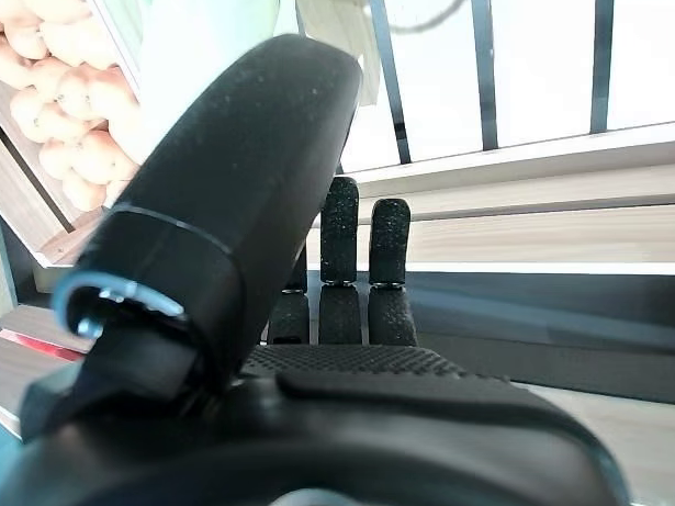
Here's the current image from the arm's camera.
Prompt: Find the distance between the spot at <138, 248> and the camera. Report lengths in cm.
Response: It's roughly 4.9 cm from the lens.

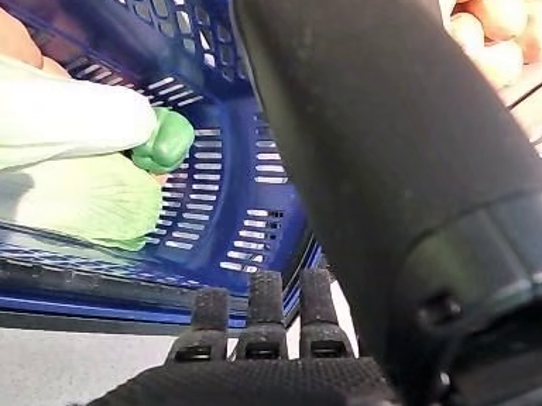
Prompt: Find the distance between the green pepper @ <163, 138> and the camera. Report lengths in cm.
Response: It's roughly 54.7 cm from the lens.

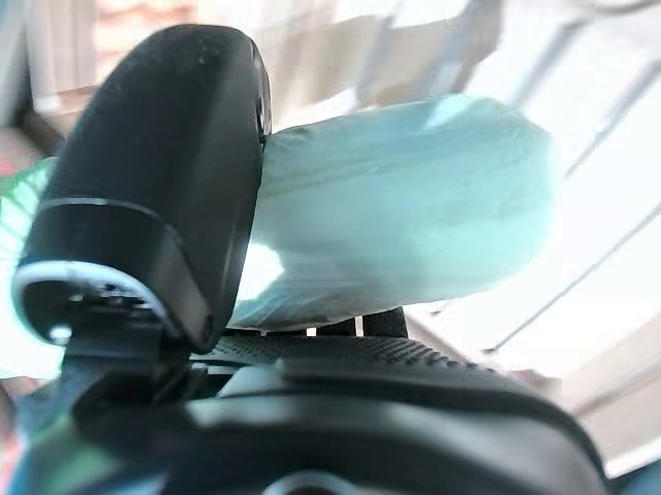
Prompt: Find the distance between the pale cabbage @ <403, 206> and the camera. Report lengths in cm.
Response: It's roughly 8.7 cm from the lens.

